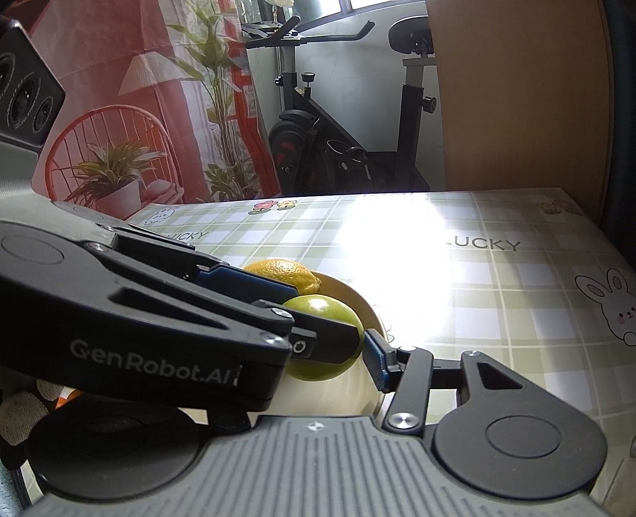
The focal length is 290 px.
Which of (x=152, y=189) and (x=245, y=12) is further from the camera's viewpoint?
(x=245, y=12)

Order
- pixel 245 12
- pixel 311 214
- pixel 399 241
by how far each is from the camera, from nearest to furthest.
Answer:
1. pixel 399 241
2. pixel 311 214
3. pixel 245 12

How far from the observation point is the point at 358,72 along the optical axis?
1.119 m

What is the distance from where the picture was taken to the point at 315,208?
42.8 cm

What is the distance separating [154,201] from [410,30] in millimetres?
839

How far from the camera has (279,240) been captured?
1.196ft

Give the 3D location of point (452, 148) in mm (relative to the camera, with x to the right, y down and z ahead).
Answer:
(249, -202, 464)

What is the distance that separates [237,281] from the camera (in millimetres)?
128

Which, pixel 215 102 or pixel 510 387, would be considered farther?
pixel 215 102

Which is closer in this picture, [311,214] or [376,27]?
[311,214]

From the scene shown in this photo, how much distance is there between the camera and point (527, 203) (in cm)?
32.4

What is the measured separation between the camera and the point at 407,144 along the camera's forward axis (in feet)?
2.838

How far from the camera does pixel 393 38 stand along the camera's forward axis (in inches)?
23.36

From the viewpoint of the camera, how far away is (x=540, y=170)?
0.367 metres

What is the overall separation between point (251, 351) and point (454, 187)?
0.545 m

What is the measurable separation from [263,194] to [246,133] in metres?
0.274

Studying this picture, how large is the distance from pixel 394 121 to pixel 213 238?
1046 millimetres

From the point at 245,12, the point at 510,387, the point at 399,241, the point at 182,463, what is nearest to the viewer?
the point at 182,463

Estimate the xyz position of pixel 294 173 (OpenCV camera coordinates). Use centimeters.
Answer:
(-8.4, -39.7, 131.0)

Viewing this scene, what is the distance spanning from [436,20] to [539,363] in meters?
0.509

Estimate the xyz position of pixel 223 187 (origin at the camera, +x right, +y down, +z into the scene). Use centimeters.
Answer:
(-32.7, -27.2, 103.7)

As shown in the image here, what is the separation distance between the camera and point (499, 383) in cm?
6.8

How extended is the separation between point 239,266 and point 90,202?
2.037 feet
